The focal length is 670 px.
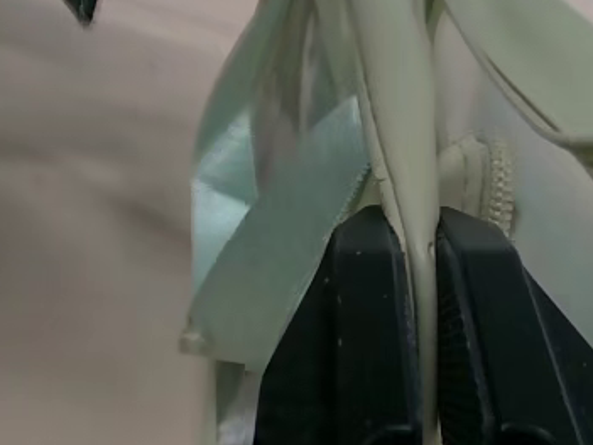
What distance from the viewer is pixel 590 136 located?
10.8 cm

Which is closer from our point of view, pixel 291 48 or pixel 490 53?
pixel 490 53

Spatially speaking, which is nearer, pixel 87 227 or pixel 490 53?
pixel 490 53

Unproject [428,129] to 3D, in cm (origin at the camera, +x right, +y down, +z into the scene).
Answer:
(2.0, -1.4, 10.0)

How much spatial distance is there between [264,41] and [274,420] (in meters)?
0.172

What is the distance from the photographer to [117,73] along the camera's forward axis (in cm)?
38.6

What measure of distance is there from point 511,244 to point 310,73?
0.123 metres

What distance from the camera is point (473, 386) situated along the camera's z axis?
0.066 metres

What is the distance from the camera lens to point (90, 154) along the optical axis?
33.0 centimetres

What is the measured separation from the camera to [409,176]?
3.59 inches

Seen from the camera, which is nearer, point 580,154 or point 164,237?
point 580,154

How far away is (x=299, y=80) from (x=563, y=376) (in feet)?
0.490

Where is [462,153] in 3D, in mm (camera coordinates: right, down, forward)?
(28, -12, 110)

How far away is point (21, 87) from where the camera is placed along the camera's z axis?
1.161 ft

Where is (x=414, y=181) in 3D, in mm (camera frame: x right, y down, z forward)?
(16, -6, 90)

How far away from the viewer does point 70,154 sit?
0.326 m

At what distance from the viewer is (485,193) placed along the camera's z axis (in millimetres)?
108

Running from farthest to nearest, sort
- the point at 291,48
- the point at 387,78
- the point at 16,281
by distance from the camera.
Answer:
the point at 16,281 → the point at 291,48 → the point at 387,78

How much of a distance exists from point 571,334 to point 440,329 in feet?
0.048

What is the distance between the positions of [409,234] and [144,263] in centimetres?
21.9

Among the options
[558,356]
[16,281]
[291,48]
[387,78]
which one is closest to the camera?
[558,356]

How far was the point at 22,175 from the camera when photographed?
0.307m
